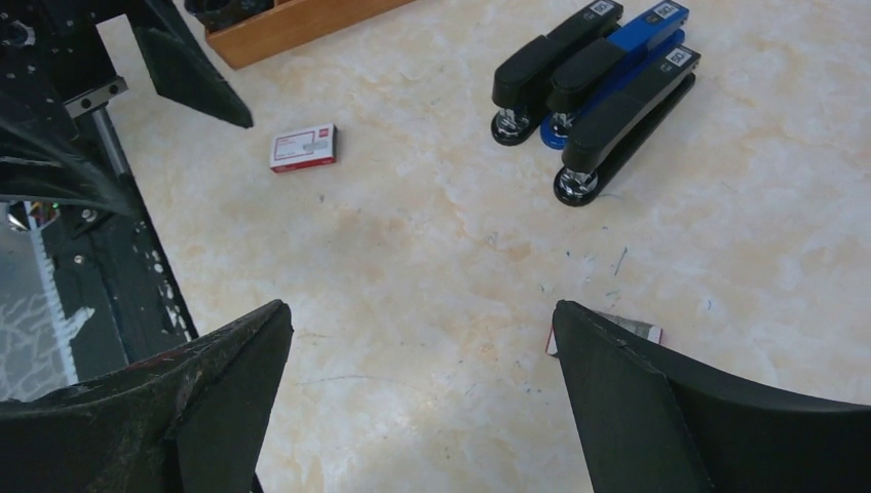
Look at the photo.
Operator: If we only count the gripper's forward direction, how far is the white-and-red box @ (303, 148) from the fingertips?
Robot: Roughly 0.277m.
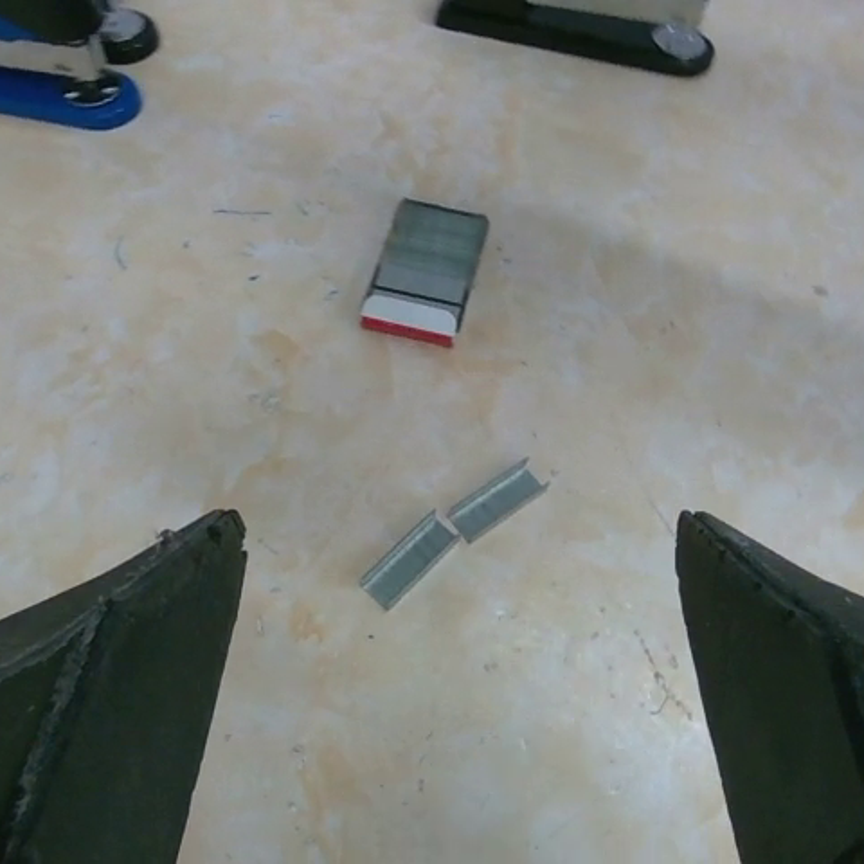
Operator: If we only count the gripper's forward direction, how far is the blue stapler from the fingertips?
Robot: Roughly 0.274m.
